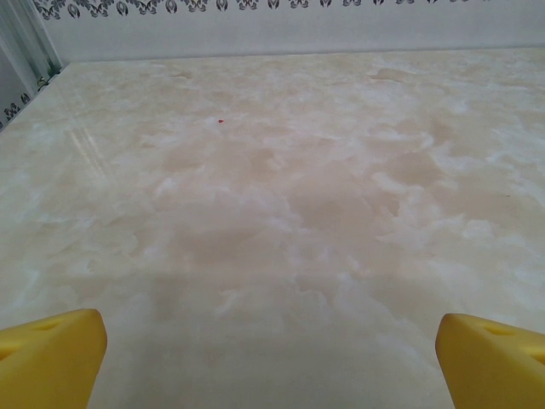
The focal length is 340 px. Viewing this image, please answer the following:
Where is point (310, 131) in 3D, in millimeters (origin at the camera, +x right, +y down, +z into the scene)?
(36, -62, 277)

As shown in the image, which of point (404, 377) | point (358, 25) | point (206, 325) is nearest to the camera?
point (404, 377)

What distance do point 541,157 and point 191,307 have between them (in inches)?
10.36

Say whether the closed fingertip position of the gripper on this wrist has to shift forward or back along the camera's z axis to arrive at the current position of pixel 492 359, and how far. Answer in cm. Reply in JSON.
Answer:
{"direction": "back", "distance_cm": 2.2}

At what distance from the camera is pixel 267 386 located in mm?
147

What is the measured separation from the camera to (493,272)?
0.179 m

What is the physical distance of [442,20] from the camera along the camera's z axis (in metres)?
0.388

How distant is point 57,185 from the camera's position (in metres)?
0.248

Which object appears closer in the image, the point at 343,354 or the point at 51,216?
the point at 343,354

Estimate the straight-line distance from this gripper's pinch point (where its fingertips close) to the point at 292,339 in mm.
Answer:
74

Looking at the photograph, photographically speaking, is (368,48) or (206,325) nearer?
(206,325)

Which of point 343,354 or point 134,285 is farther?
point 134,285

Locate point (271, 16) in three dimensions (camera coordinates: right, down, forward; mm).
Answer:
(5, -225, 393)

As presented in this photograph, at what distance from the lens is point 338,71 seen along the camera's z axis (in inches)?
13.71

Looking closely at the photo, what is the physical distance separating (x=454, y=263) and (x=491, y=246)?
0.027m

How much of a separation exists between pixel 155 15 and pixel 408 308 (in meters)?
0.417

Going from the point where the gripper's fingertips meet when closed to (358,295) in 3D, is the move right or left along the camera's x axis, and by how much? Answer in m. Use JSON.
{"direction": "right", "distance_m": 0.047}

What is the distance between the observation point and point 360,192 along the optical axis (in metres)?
0.226

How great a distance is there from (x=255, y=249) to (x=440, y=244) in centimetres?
10.8

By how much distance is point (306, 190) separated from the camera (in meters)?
0.230

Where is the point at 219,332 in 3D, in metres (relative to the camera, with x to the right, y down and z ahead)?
(-0.024, 0.062, 0.165)

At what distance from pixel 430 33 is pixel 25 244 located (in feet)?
1.506

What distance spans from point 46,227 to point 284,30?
337 millimetres

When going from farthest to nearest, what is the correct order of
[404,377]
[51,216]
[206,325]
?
[51,216], [206,325], [404,377]

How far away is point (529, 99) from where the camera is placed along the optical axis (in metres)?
0.293

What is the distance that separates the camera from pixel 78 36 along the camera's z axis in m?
0.416

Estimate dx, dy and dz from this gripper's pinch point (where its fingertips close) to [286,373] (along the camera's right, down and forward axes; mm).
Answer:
(8, 41, 57)
